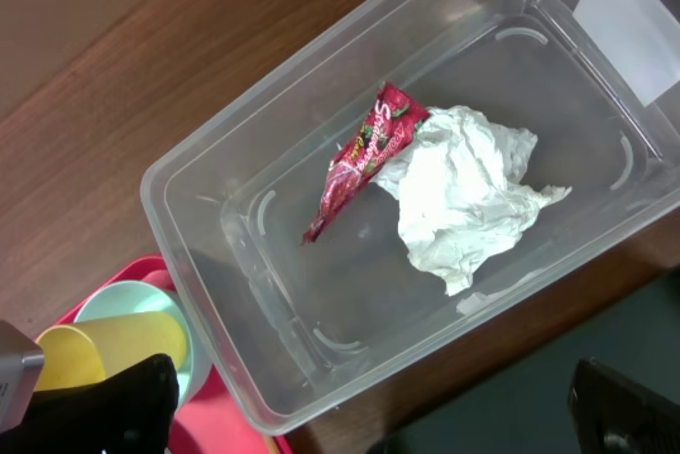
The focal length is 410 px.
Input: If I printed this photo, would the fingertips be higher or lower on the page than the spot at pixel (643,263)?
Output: lower
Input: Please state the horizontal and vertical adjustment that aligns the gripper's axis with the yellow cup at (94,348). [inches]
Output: 7.1 inches to the left, then 4.3 inches down
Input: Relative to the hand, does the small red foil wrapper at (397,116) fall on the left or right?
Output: right
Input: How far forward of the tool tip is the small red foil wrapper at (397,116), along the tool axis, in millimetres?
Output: 229 millimetres
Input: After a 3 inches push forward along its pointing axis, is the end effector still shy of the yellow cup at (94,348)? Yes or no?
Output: yes
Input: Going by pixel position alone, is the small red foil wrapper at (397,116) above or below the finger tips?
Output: above
